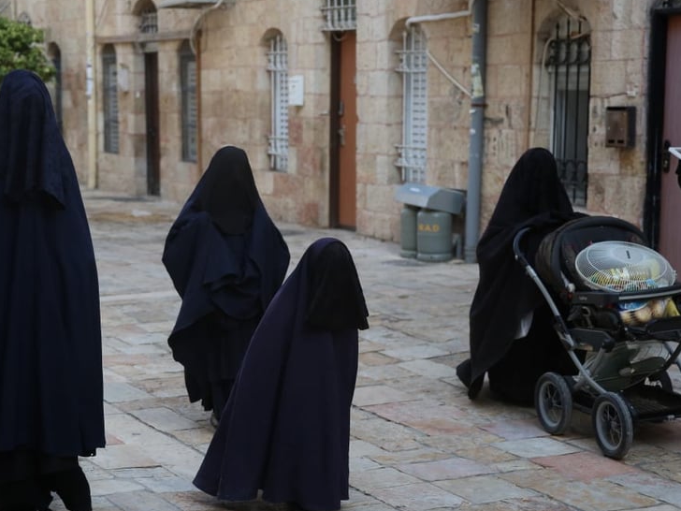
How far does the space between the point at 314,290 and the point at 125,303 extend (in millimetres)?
5554

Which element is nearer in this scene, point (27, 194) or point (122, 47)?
point (27, 194)

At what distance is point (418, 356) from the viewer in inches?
343

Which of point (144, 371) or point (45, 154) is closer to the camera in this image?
point (45, 154)

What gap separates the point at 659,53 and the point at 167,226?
281 inches

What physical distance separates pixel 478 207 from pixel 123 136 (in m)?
8.75

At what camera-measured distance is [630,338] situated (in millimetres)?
6426

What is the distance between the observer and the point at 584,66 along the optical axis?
38.6 ft

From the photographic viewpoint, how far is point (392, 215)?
1428 cm

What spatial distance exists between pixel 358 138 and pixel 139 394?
748 cm

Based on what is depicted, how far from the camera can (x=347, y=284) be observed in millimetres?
5356

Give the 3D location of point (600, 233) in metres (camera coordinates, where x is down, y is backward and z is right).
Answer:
(-0.11, -6.96, 1.34)

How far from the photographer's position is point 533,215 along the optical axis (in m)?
7.36

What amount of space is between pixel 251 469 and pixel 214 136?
40.8 feet

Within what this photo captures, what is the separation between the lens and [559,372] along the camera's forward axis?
7322mm

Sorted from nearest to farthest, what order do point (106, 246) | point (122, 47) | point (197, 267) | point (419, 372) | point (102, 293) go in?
1. point (197, 267)
2. point (419, 372)
3. point (102, 293)
4. point (106, 246)
5. point (122, 47)

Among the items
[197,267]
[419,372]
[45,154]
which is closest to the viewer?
[45,154]

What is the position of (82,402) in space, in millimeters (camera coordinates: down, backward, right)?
(564, -5091, -986)

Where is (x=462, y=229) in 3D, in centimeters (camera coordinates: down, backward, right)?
(-25, -1309, 119)

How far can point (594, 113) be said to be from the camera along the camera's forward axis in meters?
11.3

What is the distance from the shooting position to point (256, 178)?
1671cm

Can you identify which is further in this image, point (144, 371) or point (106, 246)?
point (106, 246)

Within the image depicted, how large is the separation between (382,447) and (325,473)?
1.25 meters
